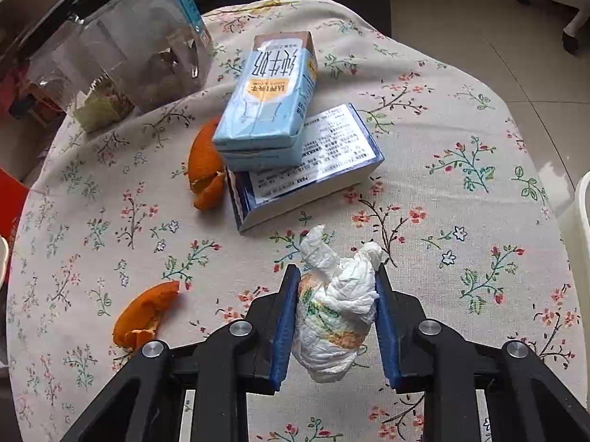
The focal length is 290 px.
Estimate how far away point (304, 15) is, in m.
0.284
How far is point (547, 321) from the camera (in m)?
0.139
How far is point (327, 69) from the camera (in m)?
0.236
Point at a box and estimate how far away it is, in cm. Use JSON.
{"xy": [340, 151], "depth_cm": 18.6}
